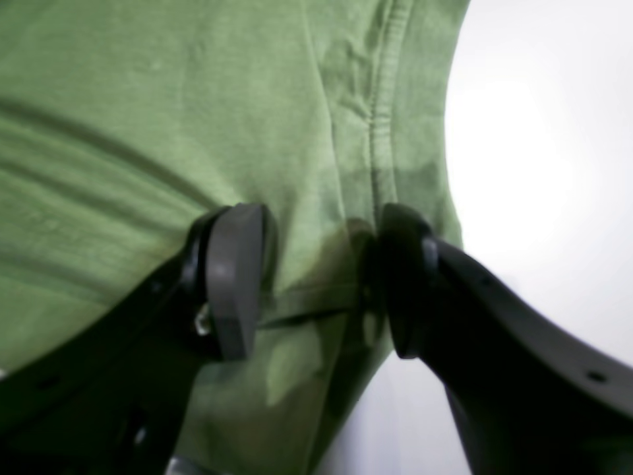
camera-to-spot at pixel (550,212) distance (cm): 11.8
the spot at pixel (94,446) or the spot at pixel (605,328) in front: spot at pixel (94,446)
the spot at pixel (120,386) observed depth (cm): 6.1
d_depth(the spot at pixel (544,185), the spot at pixel (117,353)) (cm): 5.7
the spot at pixel (542,221) distance from viewpoint (cm): 11.8
